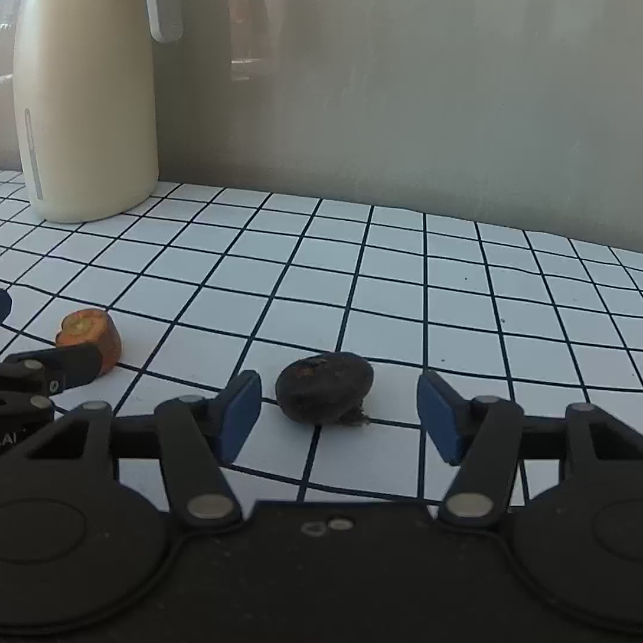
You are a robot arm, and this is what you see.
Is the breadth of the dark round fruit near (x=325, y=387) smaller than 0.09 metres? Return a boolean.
True
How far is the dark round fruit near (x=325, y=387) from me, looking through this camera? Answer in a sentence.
It's roughly 0.178 metres from the lens.
